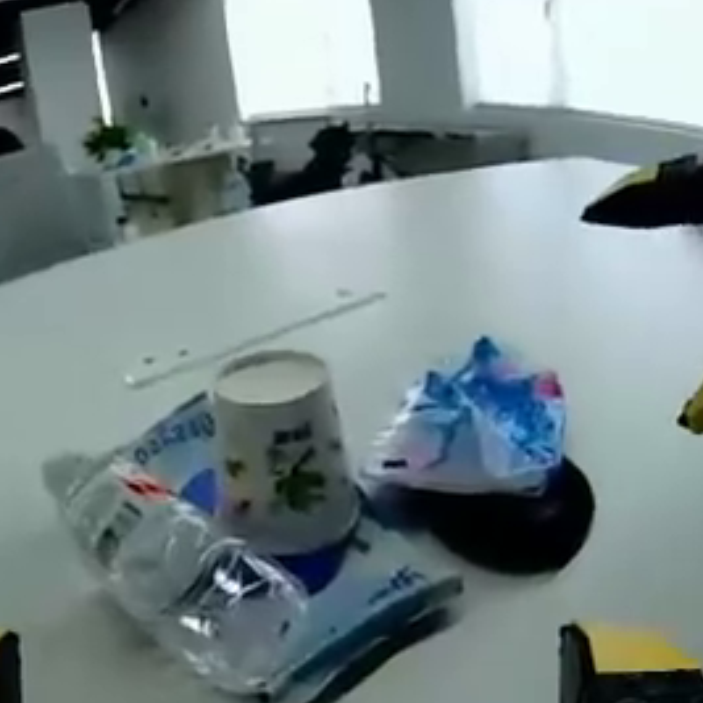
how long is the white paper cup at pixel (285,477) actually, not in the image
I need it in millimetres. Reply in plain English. The estimate for the length of the white paper cup at pixel (285,477) is 96 mm.
